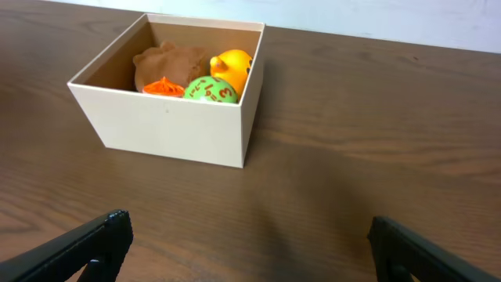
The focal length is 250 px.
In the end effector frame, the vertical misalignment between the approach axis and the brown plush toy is 2.6 centimeters up.
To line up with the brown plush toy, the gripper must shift left.
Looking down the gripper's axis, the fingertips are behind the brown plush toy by 27.8 centimeters.
